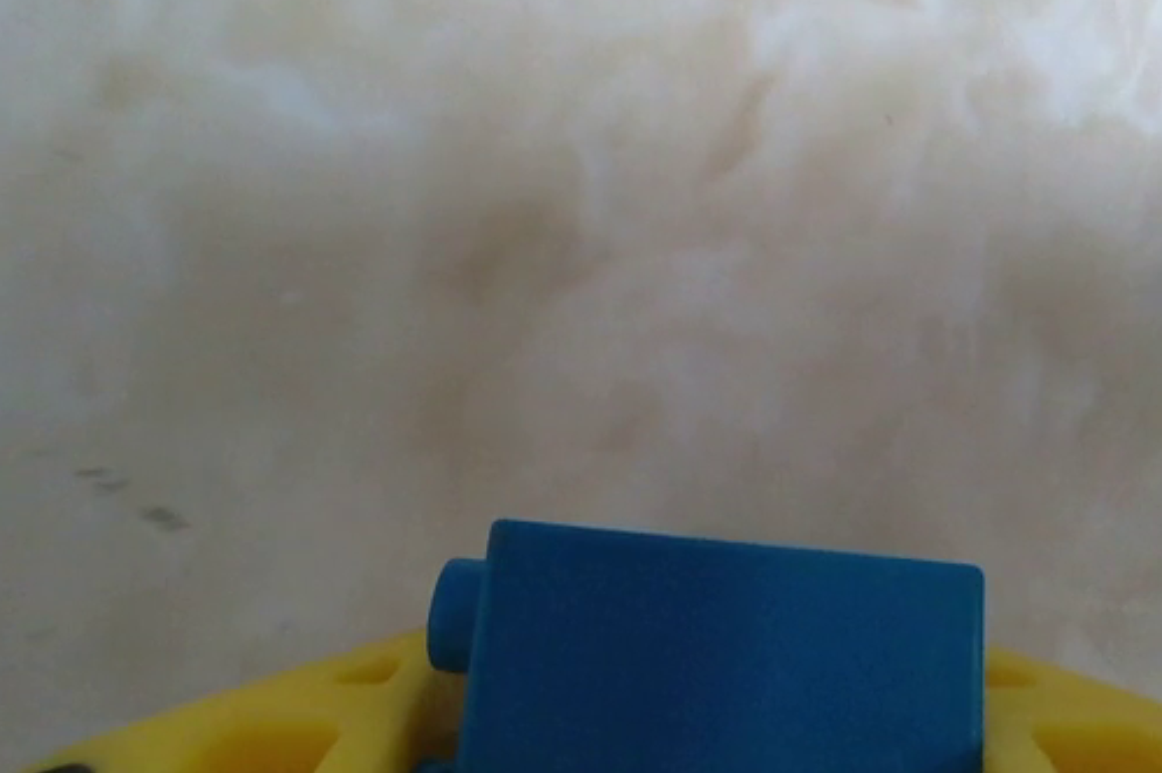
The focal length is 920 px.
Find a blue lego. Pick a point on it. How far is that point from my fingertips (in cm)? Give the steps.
Where the fingertips would meet: pixel (679, 677), depth ≈ 9.4 cm
Blue lego: pixel (699, 713), depth ≈ 6.9 cm
Forward = object depth - fingertip depth = 6.9 - 9.4 = -2.5 cm
Right of the fingertips ≈ 0.1 cm
Down from the fingertips ≈ -0.6 cm
Straight-line distance = sqrt(forward^2 + right^2 + down^2) = sqrt((-2.5)^2 + 0.1^2 + (-0.6)^2) = 2.6 cm
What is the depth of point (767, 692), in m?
0.07
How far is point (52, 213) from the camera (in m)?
0.16
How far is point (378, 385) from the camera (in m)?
0.15
